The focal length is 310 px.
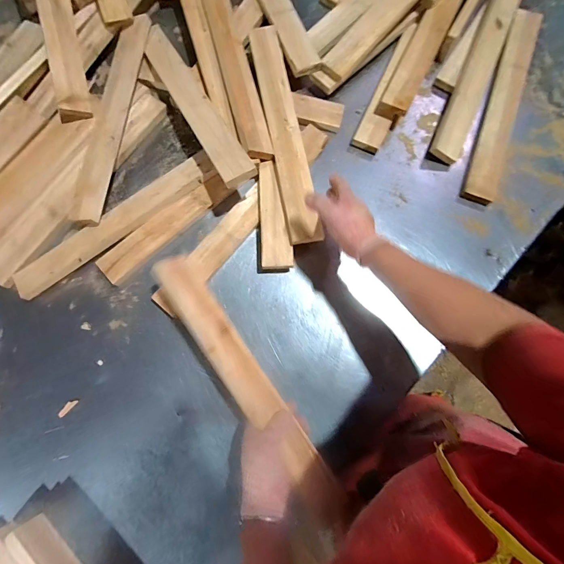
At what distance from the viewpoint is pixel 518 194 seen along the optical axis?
2.149ft

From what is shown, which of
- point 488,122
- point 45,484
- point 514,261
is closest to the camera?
point 45,484

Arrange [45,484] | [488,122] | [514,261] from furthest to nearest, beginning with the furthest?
[488,122], [514,261], [45,484]

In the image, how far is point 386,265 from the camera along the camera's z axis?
0.426 m

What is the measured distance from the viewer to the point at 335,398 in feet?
1.856

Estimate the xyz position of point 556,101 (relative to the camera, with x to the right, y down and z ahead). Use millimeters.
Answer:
(649, -427, 726)

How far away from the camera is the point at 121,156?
64.4 cm

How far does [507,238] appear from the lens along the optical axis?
2.096ft

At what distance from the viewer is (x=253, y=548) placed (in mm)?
391

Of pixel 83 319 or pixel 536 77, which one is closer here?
pixel 83 319

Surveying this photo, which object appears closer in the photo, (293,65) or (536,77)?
(293,65)

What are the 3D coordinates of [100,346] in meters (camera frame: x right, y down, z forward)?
(-0.344, 0.123, 0.580)

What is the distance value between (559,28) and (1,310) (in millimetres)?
1444

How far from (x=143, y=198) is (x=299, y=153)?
323 mm

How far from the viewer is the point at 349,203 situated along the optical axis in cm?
47.0

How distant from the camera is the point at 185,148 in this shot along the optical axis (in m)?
0.672

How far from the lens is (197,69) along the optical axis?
668 millimetres

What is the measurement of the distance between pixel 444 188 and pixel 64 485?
0.924 m

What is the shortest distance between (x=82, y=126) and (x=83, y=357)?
48.4 cm

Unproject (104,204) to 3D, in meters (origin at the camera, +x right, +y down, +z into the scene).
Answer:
(-0.352, -0.155, 0.609)

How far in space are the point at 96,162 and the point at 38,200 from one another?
5.68 inches

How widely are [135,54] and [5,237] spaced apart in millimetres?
479

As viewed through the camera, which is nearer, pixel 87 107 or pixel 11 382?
pixel 11 382
